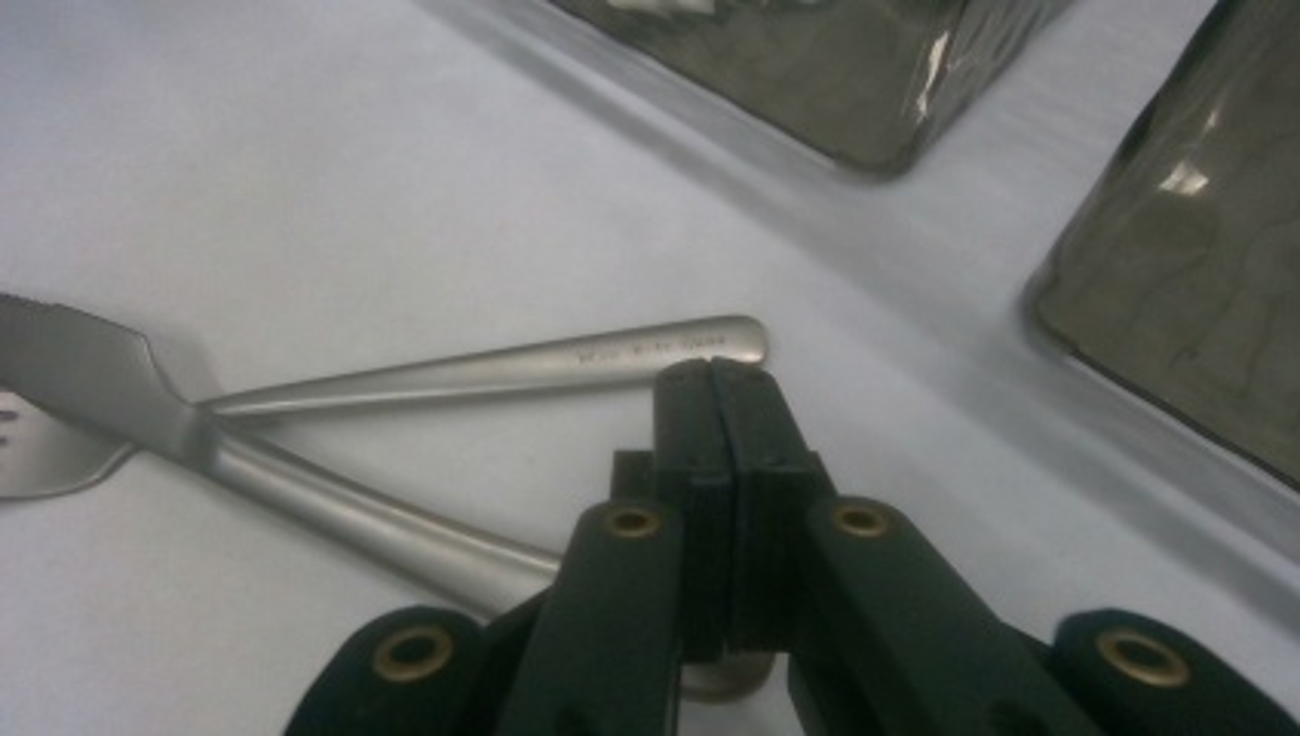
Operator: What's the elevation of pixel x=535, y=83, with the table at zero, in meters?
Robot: 0.000 meters
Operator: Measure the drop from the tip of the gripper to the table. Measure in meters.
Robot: 0.017 meters
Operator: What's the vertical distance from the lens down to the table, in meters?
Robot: 0.120 meters
